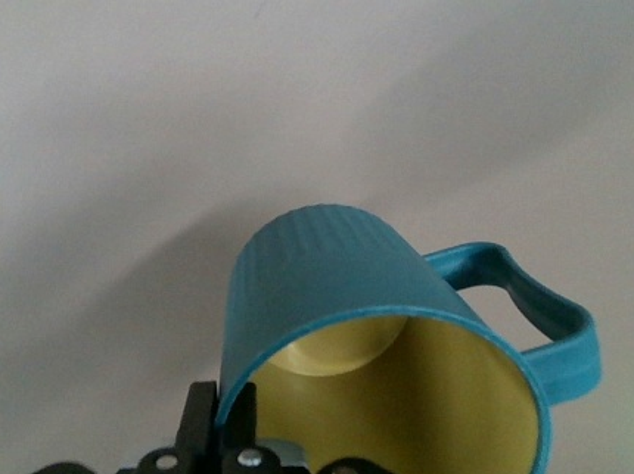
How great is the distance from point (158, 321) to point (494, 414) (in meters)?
0.24

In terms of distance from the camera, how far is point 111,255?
334 millimetres

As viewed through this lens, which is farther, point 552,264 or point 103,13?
point 552,264

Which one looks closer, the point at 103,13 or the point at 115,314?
the point at 103,13

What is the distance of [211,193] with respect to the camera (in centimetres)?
32.9

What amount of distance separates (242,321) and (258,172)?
18.4cm

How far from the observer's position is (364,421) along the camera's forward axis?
0.21 metres

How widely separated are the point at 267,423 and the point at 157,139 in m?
0.18

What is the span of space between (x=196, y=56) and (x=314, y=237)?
0.17m

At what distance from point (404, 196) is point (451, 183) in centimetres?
3.0

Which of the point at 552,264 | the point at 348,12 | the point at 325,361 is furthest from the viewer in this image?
the point at 552,264

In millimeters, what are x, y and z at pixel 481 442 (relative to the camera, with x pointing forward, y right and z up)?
(175, 47, -60)

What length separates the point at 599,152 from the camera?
0.36 meters

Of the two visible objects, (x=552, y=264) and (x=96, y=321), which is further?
(x=552, y=264)

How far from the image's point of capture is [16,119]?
29.3 centimetres

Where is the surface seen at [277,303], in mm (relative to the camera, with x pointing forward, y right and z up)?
(146, -10, -17)

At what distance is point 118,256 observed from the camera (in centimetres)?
33.5

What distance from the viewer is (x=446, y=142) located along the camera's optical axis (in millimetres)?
341

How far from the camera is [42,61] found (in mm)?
284

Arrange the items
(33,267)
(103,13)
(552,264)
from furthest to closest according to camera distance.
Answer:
(552,264), (33,267), (103,13)

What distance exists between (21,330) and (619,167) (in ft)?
1.26

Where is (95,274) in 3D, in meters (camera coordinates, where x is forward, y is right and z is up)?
(0.337, -0.135, -0.023)

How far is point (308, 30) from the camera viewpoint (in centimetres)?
30.2
